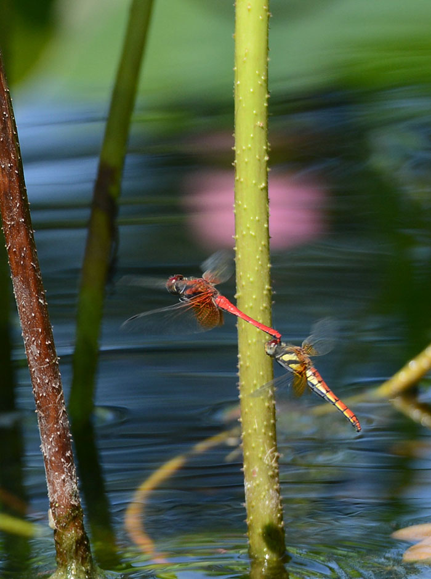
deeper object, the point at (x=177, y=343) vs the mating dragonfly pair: the point at (x=177, y=343)
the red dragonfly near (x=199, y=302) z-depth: 330 mm
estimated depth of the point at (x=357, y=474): 370 mm
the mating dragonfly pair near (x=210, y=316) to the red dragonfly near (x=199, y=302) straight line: 5 mm
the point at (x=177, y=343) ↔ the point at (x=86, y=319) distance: 76 mm
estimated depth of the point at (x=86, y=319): 402 mm
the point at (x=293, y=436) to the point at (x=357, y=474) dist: 42 mm
